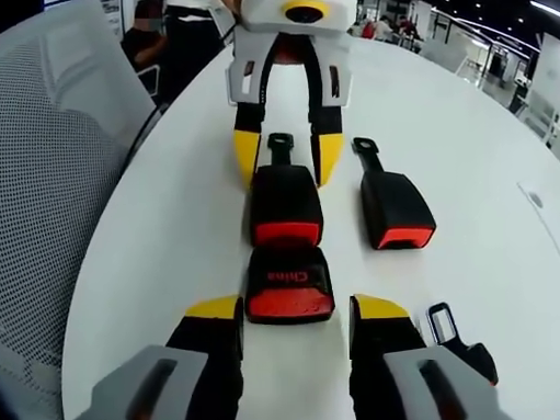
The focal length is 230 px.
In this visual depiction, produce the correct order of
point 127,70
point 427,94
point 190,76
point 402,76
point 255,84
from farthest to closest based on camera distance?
point 190,76
point 402,76
point 427,94
point 127,70
point 255,84

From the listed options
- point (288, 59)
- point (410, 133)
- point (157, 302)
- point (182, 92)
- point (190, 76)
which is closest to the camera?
point (157, 302)

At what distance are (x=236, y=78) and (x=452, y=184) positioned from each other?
0.894 ft

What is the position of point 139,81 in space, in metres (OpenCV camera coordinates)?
(-0.217, -0.192, 0.267)

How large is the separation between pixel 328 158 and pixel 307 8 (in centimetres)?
12.4

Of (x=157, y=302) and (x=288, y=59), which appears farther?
(x=288, y=59)

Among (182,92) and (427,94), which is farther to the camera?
(427,94)

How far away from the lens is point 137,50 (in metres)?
1.284

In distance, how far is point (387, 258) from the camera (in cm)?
16.7

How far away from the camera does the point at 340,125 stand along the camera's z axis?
7.25 inches

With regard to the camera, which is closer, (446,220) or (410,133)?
(446,220)

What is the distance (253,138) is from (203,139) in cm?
12.4

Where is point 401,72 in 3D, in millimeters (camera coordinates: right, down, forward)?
(387, -436, 574)

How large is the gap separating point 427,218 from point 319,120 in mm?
120

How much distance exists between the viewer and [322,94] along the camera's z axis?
172 mm

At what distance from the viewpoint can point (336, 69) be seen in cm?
16.4

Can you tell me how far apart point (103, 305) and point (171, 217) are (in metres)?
0.098

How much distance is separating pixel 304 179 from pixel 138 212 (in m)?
0.155

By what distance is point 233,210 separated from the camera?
0.645 ft

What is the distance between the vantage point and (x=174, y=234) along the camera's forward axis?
177 mm

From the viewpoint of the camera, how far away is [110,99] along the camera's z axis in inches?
8.47

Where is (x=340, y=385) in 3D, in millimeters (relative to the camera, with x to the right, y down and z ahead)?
(35, 106, 107)

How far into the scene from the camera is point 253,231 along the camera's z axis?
15.6 cm
